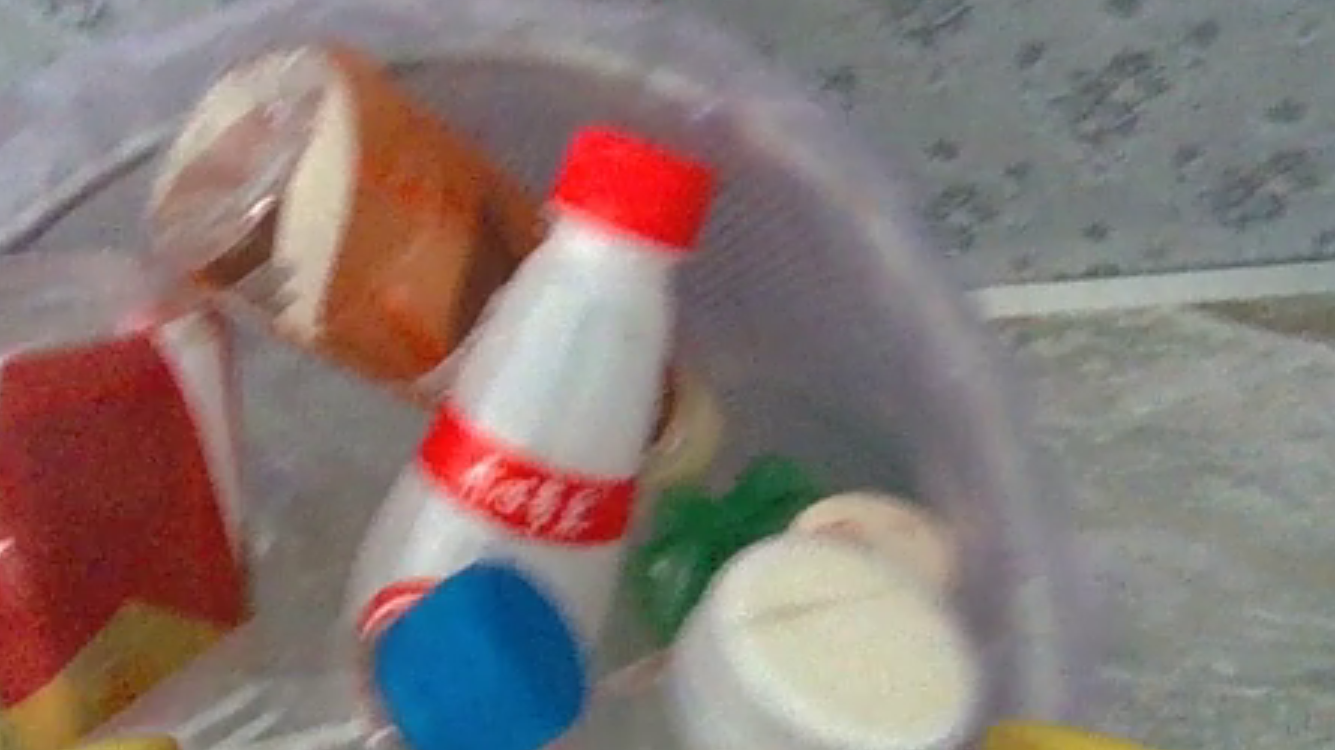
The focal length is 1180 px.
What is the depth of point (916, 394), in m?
0.19
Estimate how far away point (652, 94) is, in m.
0.23
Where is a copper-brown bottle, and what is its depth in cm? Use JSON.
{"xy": [373, 223], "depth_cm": 22.8}
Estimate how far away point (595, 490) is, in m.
0.23
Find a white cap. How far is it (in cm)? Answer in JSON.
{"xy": [823, 688], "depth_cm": 15.6}
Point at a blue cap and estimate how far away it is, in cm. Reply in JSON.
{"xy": [478, 667], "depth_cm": 17.6}
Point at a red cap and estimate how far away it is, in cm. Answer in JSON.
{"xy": [634, 187], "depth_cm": 22.1}
